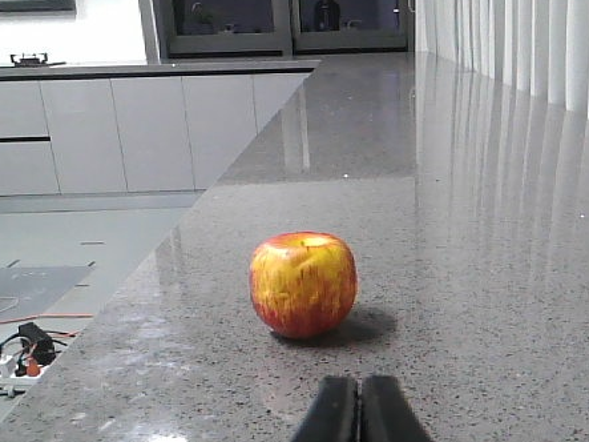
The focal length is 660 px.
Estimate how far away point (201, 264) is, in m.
0.60
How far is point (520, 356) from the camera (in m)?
0.42
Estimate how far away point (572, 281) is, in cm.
52.9
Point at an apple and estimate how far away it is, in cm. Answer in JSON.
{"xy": [303, 284], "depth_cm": 41.7}
